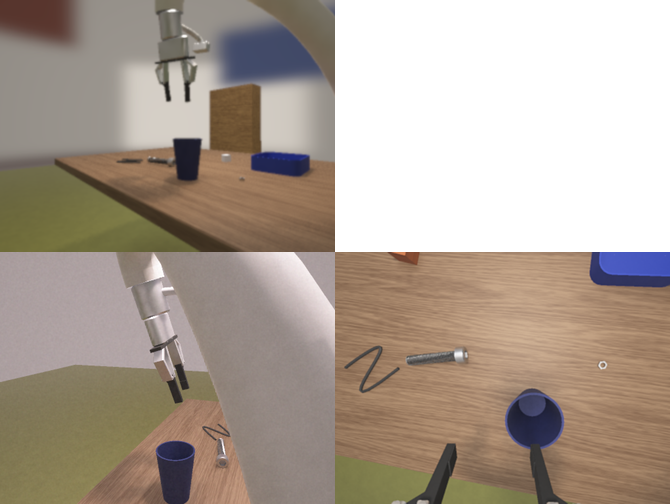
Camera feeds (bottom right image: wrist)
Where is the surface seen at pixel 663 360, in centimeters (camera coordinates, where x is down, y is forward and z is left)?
(-3.1, 33.7, -27.4)

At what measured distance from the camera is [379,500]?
1239 mm

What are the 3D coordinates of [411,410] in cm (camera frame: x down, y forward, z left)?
(6.6, 40.5, 18.6)

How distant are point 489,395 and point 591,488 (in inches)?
10.34

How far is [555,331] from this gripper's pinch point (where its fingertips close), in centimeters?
25.6

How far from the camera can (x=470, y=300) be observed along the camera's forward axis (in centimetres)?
36.5

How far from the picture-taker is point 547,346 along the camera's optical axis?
35.8cm

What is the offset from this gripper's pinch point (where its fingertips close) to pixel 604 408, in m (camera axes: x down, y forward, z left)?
(-0.006, 0.190, -0.192)

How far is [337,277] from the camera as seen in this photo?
1.287 feet

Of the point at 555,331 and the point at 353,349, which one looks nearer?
the point at 555,331

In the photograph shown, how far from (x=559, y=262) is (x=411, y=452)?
18.28 inches

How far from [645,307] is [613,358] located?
96 mm

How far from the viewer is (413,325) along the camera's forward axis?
0.384 meters

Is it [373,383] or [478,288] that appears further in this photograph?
[373,383]

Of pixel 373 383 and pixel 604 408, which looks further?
pixel 373 383

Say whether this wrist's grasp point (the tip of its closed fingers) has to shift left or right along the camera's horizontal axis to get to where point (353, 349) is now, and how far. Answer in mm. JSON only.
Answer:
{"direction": "left", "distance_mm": 299}

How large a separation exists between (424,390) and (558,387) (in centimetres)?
26.0

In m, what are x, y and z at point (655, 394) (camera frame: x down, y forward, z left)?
(0.028, 0.344, -0.267)

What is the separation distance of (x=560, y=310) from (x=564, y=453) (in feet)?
0.862

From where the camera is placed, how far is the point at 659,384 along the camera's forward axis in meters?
0.342

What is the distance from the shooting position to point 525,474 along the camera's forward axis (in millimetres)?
390

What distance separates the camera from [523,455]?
0.386 meters

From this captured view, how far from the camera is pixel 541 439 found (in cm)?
28.7

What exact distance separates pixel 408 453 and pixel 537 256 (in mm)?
458
